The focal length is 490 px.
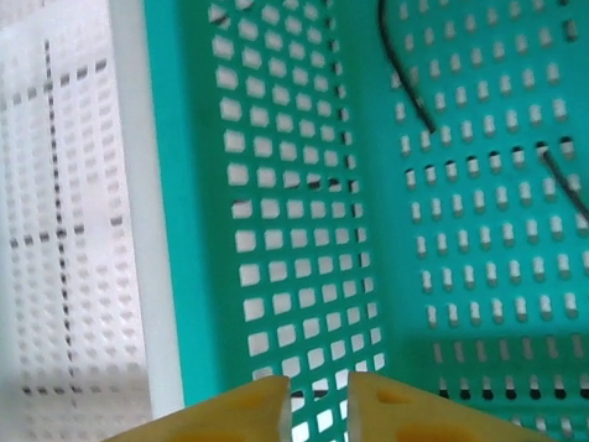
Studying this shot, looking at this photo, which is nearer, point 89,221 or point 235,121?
point 235,121

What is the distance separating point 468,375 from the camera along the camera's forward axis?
20.2cm

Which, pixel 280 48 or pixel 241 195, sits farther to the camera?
pixel 280 48

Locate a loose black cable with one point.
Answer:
(384, 22)

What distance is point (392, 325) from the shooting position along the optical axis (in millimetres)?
214

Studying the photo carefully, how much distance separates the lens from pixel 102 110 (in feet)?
0.987

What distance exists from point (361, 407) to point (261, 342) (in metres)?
0.084

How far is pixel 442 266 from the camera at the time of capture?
20.8cm

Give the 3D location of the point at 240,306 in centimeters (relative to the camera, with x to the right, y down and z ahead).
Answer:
(-1.6, 2.5, 14.4)

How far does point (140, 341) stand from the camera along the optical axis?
280 mm

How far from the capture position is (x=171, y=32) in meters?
0.144

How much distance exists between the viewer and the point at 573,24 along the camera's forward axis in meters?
0.187

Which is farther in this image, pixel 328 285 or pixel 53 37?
pixel 53 37

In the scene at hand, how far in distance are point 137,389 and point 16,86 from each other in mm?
223

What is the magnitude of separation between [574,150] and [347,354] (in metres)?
0.118

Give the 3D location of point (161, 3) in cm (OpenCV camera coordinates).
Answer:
(-4.0, -6.5, 14.7)

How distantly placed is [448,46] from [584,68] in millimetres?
55

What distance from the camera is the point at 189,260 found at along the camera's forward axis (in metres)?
0.139
